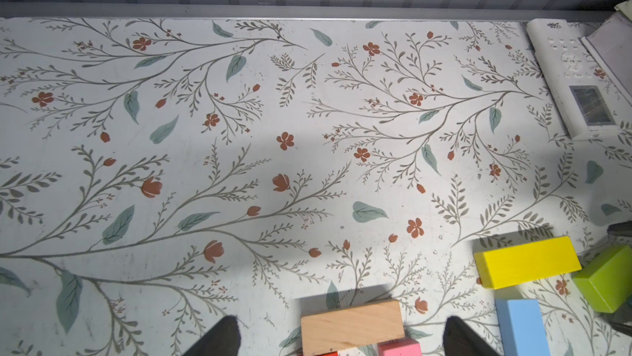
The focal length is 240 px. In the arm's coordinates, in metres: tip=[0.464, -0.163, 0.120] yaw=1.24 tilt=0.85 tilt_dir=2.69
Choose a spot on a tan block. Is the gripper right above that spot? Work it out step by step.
Tan block: at (351, 326)
Spot straight below the gripper: (323, 310)
Gap right in the image ≈ 0.022 m
Gap up in the image ≈ -0.011 m
Image right, in the arm's axes = (cos(yaw), sin(yaw)) = (cos(1.24), sin(1.24)) = (0.325, 0.946)
Image up, in the arm's axes = (-sin(yaw), cos(yaw)) = (-0.946, 0.325)
Move = gap right × image right + gap up × image up = 0.022 × (0.325, 0.946) + (-0.011) × (-0.946, 0.325) = (0.018, 0.017) m
Target = tip + move = (0.464, -0.163) + (0.018, 0.017) = (0.482, -0.146) m
Distance to move = √(0.018² + 0.017²) = 0.025 m
Lined up (within 0.02 m)? 0.025 ≥ 0.02, so no
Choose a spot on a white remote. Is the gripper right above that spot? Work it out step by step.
White remote: at (570, 83)
Spot straight below the gripper: (323, 310)
Gap right in the image ≈ 0.277 m
Gap up in the image ≈ 0.217 m
Image right, in the arm's axes = (cos(yaw), sin(yaw)) = (cos(1.24), sin(1.24)) = (0.325, 0.946)
Image up, in the arm's axes = (-sin(yaw), cos(yaw)) = (-0.946, 0.325)
Move = gap right × image right + gap up × image up = 0.277 × (0.325, 0.946) + 0.217 × (-0.946, 0.325) = (-0.115, 0.333) m
Target = tip + move = (0.464, -0.163) + (-0.115, 0.333) = (0.349, 0.170) m
Distance to move = √((-0.115)² + 0.333²) = 0.352 m
Lined up (within 0.02 m)? 0.352 ≥ 0.02, so no
